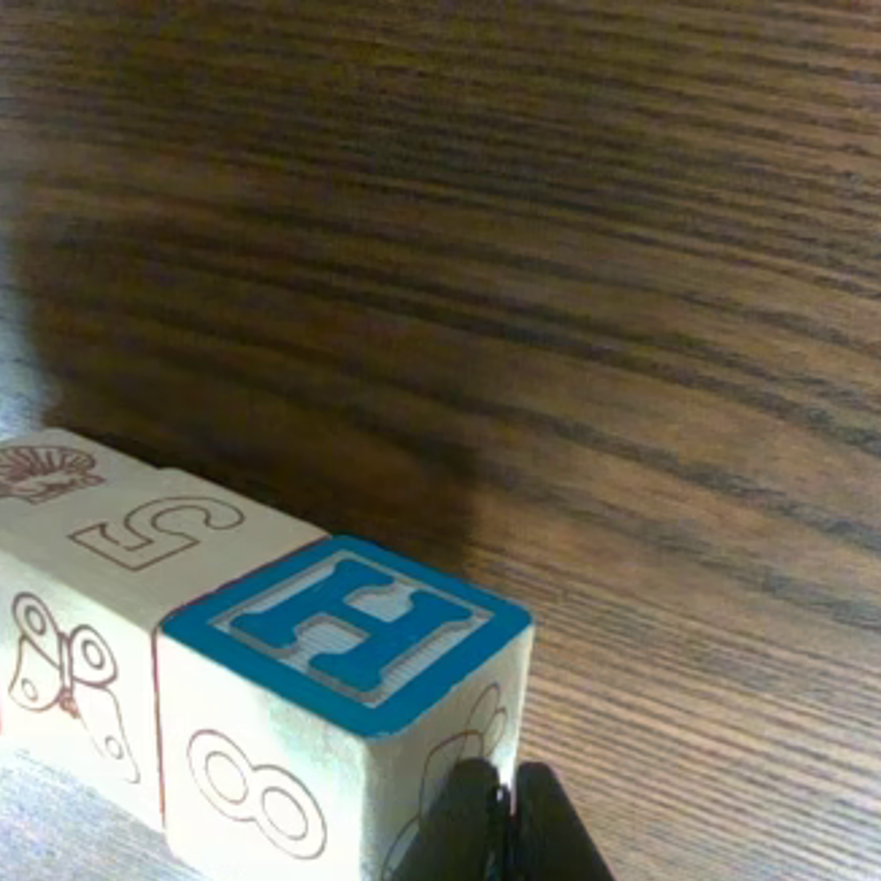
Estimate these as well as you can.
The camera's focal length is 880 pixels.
Query: Does the end effector need a leftward or rightward shift to align with the butterfly at [63, 676]?
Result: Left.
Query: To aim at the pale block at [347, 663], where should the TCP go, across and up or down? (in metres)
Result: Left: 0.015 meters, then up: 0.018 meters.
Query: How much further along its pointing direction must the tool tip go to reach the level of the butterfly at [63, 676]? (in metres)
Result: 0.010 meters.
